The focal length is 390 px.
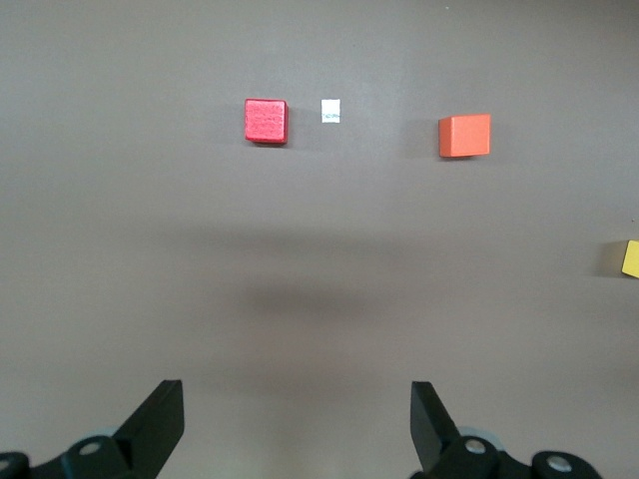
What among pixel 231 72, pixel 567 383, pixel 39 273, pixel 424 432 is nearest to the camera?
pixel 424 432

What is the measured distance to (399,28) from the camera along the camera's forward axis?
1.634ft

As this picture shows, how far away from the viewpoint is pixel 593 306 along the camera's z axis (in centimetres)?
58.7

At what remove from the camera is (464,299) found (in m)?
0.58

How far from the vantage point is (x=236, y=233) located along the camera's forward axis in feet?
1.81

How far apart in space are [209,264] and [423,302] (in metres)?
0.32

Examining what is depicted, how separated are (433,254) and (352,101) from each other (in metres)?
0.24

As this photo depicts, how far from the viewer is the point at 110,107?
1.679 feet

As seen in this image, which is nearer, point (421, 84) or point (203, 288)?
point (421, 84)

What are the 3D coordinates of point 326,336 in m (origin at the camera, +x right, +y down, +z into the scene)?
(0.007, 0.141, 0.589)

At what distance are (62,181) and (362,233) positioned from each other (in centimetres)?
42.5

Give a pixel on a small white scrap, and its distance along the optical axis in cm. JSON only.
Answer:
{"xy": [332, 112], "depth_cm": 51.9}

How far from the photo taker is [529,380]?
61.2 cm

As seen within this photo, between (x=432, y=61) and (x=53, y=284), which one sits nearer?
(x=432, y=61)

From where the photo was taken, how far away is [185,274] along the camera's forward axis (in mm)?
563

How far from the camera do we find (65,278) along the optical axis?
561 millimetres

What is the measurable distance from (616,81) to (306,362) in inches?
23.15

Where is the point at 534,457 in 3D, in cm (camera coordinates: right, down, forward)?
(5.7, 5.7, 10.3)
